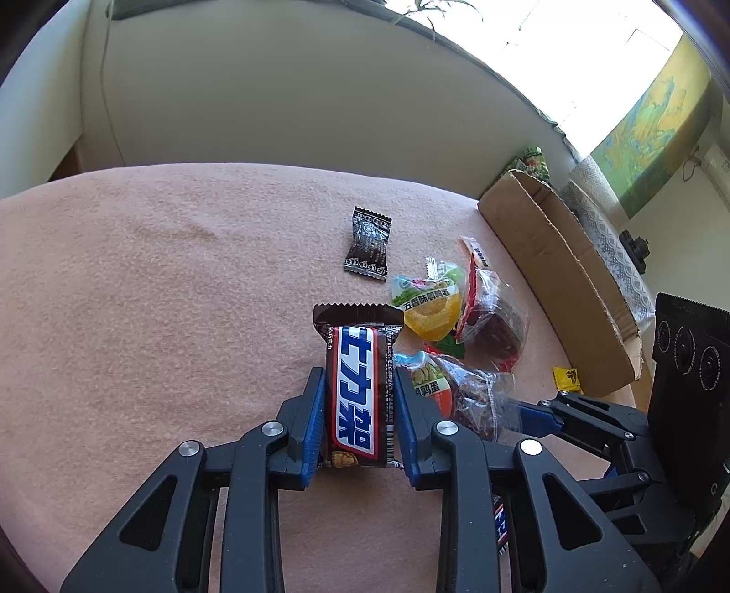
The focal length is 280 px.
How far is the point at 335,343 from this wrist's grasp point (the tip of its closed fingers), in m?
0.024

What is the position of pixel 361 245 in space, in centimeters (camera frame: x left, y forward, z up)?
(-0.1, 17.2, 3.5)

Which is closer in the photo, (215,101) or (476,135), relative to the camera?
(215,101)

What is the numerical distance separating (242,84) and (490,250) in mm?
511

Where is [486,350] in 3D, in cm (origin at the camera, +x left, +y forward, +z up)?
(-8.3, 17.0, -3.1)

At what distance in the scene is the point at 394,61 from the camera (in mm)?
417

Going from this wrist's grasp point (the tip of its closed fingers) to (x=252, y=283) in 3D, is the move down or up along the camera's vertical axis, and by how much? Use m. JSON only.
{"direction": "up", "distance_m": 0.044}

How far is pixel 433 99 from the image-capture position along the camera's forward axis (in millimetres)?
522

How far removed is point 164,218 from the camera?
0.132 meters

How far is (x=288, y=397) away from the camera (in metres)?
0.117

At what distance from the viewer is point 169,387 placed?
0.095 meters

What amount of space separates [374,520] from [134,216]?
20.8cm

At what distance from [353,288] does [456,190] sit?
841 millimetres

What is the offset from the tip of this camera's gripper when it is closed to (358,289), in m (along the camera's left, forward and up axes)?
(0.000, 0.034, 0.043)

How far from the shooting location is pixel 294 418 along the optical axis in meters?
0.085

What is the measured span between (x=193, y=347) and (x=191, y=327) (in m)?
0.010

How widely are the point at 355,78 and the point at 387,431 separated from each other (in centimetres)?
60.7

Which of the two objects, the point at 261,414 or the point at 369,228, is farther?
the point at 369,228

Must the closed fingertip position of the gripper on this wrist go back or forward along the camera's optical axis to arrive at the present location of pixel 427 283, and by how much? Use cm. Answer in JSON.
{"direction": "forward", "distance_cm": 3.6}

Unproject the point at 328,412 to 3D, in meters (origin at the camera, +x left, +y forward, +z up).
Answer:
(0.013, 0.105, -0.043)

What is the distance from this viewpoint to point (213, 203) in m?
0.153

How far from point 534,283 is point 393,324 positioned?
0.205 metres

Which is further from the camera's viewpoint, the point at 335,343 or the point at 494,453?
the point at 335,343

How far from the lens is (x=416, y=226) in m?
0.224

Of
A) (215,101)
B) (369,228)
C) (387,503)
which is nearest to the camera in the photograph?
(387,503)

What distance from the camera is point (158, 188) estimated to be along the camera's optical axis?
0.139 meters

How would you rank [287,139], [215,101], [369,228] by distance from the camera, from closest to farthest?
[369,228], [215,101], [287,139]
